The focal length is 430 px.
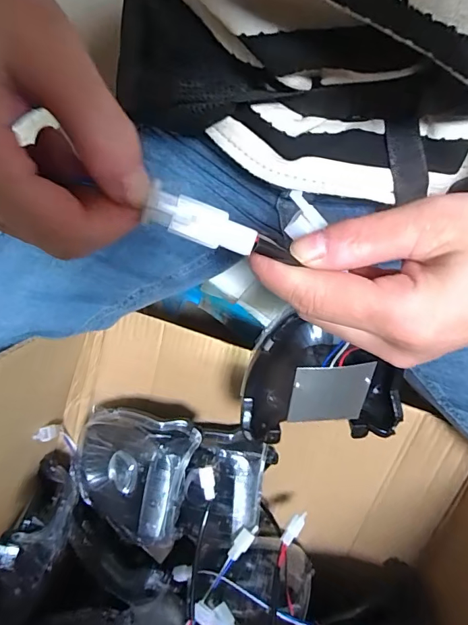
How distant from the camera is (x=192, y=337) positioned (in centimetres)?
44.3

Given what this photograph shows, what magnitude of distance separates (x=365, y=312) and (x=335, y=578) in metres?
0.436

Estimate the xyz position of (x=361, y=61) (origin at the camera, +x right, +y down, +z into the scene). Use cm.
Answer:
(6.8, -13.5, 22.9)

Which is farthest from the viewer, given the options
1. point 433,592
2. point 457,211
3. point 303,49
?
point 433,592

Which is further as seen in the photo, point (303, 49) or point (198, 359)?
point (198, 359)

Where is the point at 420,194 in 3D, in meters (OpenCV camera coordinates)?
(0.130, -0.082, 0.296)

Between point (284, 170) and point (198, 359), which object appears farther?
point (198, 359)

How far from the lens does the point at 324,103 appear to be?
0.885 ft

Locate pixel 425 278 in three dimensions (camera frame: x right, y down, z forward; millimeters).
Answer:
(64, -11, 142)

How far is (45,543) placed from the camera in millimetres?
358

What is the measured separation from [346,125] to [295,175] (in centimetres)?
4.5

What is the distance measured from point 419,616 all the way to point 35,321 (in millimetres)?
438

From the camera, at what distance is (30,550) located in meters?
0.347

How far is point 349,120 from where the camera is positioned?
0.279 m

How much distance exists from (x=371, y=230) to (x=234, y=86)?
0.611 ft

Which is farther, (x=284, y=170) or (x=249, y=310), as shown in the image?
(x=249, y=310)

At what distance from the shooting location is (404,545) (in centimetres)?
43.8

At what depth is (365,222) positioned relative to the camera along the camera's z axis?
150 millimetres

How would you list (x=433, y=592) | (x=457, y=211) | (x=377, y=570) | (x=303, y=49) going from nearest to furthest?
(x=457, y=211), (x=303, y=49), (x=433, y=592), (x=377, y=570)

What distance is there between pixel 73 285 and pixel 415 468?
0.367 metres

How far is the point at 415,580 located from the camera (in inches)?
16.46

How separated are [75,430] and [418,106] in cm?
45.0

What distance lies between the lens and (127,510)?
42.7 cm
